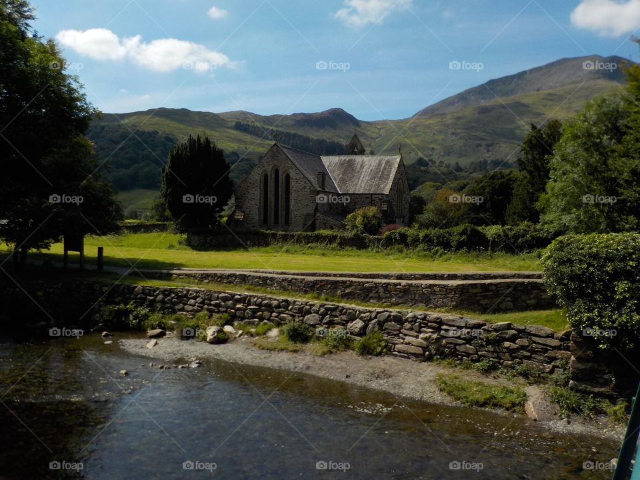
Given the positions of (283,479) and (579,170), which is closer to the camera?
(283,479)

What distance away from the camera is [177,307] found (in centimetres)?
1972

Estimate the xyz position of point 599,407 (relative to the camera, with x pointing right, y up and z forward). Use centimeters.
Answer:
(670, -400, 1110)

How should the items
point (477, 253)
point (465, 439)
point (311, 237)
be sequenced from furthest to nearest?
1. point (311, 237)
2. point (477, 253)
3. point (465, 439)

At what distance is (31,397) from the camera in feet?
38.7

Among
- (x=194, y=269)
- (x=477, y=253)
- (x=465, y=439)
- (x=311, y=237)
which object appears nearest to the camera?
(x=465, y=439)

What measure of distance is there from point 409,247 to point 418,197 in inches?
1887

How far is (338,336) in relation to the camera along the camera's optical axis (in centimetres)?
1581

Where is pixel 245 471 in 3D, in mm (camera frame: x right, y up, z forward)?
(-1388, -4324, 8656)

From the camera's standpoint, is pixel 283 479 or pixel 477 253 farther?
pixel 477 253

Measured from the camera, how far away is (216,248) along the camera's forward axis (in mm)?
40438

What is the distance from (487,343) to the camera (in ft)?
44.2

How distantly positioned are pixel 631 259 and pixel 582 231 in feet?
77.5

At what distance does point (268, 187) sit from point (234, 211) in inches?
176

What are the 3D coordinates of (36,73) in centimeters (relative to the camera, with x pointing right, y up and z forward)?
(-1481, 872, 2422)

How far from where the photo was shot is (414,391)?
12.6 m

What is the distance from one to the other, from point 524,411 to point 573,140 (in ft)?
103

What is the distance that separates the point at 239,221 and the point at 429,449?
40297 mm

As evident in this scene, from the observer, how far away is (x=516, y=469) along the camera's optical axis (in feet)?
29.1

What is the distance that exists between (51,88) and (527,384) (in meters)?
26.5

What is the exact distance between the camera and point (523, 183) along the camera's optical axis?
48125 millimetres

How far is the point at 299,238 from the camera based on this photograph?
38250mm

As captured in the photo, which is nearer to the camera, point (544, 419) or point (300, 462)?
point (300, 462)
